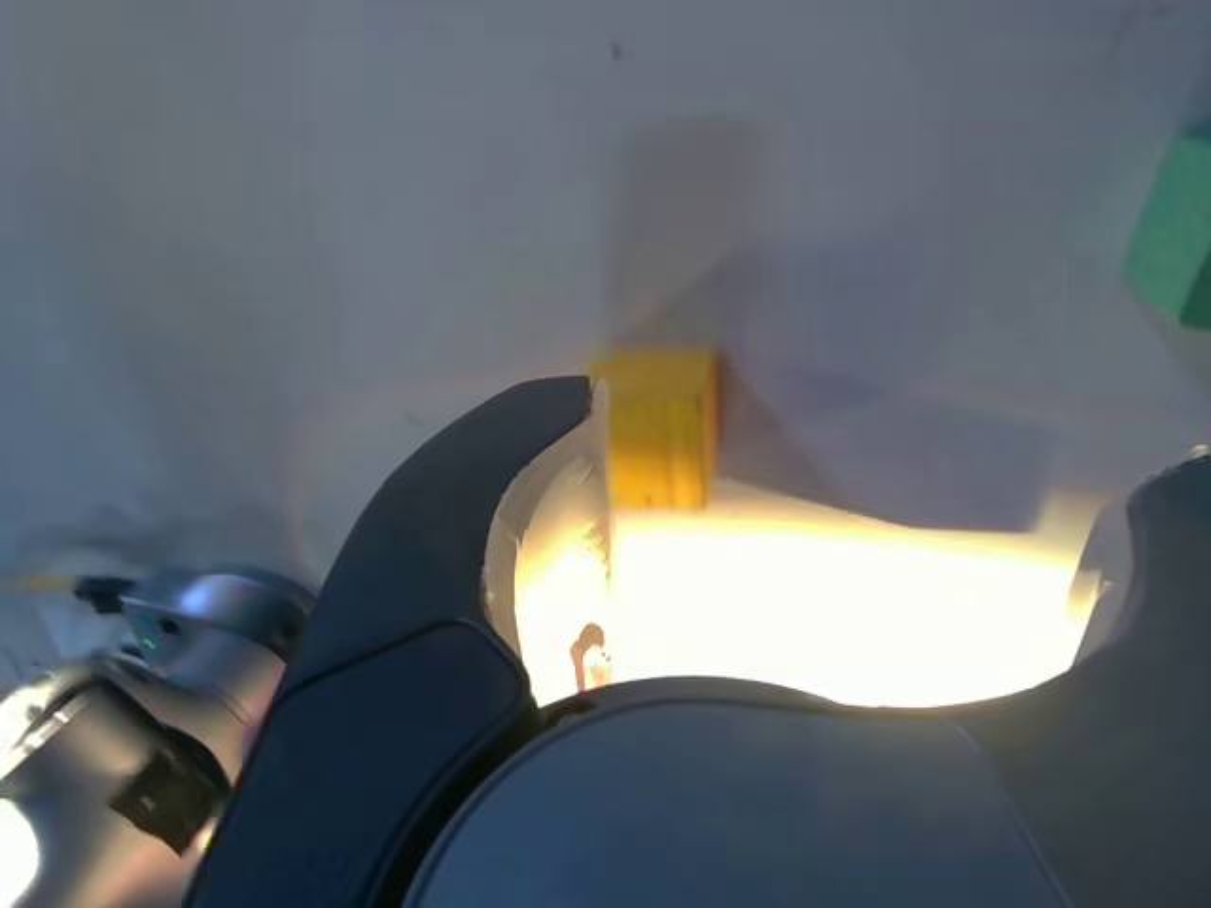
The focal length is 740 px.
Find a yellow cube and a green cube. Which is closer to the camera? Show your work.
Yellow cube: pixel (657, 424), depth ≈ 23.3 cm
Green cube: pixel (1174, 237), depth ≈ 19.3 cm
Comparison: 19.3 < 23.3
Closer to the camera: green cube
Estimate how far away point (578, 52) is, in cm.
21.8
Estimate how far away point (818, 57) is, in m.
0.204
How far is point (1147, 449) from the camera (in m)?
0.236
